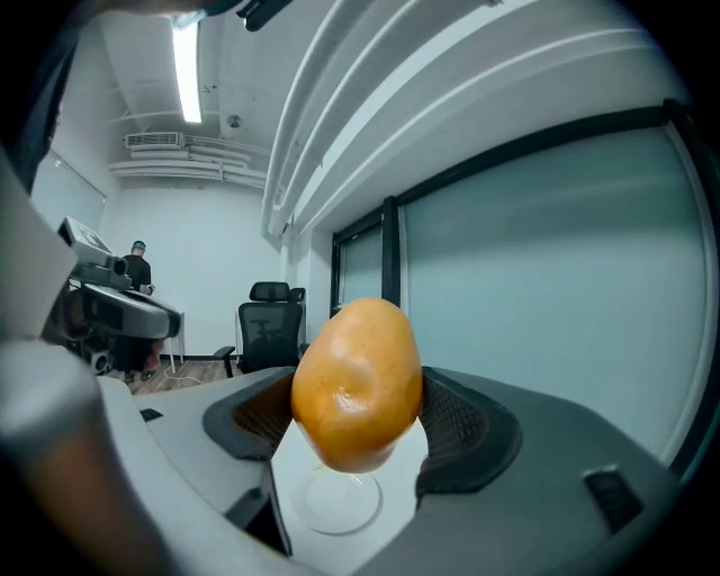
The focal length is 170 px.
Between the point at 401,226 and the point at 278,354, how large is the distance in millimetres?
1384

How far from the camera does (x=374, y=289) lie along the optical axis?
143.9 cm

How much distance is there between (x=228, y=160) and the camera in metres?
1.769

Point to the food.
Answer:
(357, 377)

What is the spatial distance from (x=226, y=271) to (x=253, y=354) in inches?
68.93

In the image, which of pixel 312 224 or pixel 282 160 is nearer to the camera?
pixel 282 160

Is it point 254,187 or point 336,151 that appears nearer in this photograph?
point 336,151

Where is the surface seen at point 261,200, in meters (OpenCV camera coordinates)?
(-1.663, -1.441, 2.504)

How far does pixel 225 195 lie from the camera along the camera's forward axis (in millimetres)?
2153

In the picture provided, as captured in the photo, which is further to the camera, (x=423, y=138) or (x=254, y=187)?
(x=254, y=187)

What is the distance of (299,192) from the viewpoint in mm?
1401

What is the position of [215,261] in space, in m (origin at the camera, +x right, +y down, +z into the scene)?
(-2.170, -0.354, 2.114)

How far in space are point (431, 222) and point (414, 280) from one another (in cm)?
38.9

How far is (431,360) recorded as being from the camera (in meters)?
0.939

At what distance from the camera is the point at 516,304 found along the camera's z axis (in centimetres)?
57.6

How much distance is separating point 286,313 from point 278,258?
164.8cm

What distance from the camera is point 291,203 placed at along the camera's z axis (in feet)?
5.174

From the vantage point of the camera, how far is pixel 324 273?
1927 millimetres
